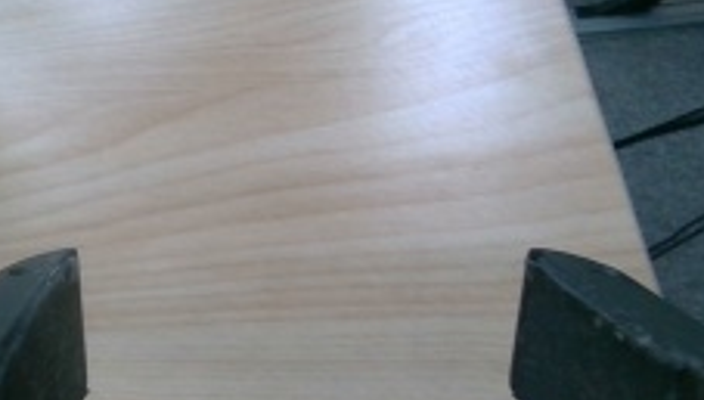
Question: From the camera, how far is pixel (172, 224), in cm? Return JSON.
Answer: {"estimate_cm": 16.6}

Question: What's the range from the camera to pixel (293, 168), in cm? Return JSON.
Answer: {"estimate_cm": 17.7}

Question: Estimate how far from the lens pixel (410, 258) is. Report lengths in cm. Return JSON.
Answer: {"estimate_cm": 15.3}

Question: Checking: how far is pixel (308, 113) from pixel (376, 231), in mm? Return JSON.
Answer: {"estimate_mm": 49}

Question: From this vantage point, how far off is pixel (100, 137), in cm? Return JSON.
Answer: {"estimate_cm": 19.4}

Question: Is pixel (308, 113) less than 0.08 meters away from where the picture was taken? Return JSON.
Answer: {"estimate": false}

